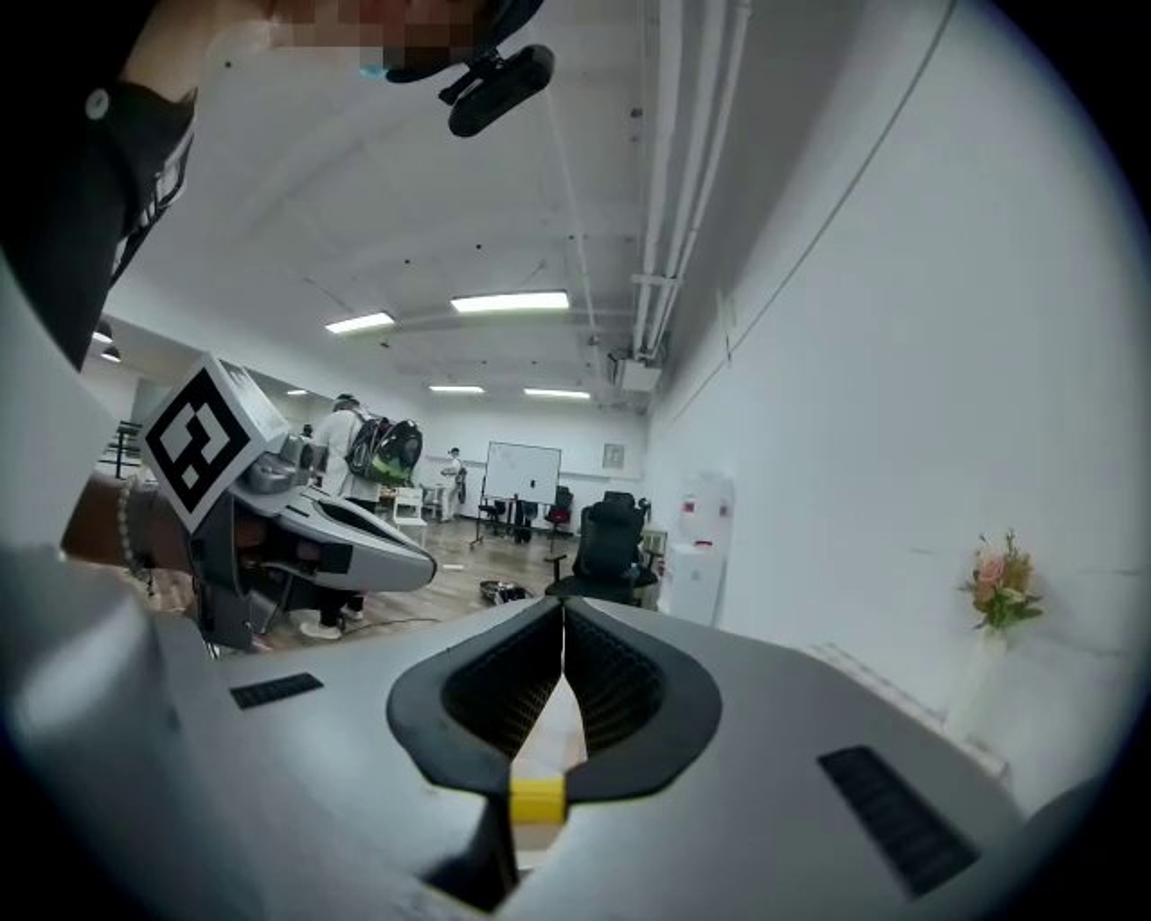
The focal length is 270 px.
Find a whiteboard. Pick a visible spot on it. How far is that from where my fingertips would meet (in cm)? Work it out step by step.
Where the fingertips would meet: at (555, 586), depth ≈ 10.7 cm
Whiteboard: at (526, 472), depth ≈ 404.1 cm
Ahead = object depth - fingertip depth = 404.1 - 10.7 = 393.4 cm
Right of the fingertips ≈ -69.7 cm
Down from the fingertips ≈ 14.7 cm
Distance = √(ahead² + right² + down²) = √(393.4² + (-69.7)² + 14.7²) = 399.8 cm
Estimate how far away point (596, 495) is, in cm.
476.2
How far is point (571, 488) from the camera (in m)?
4.82
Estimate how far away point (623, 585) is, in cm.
182.4
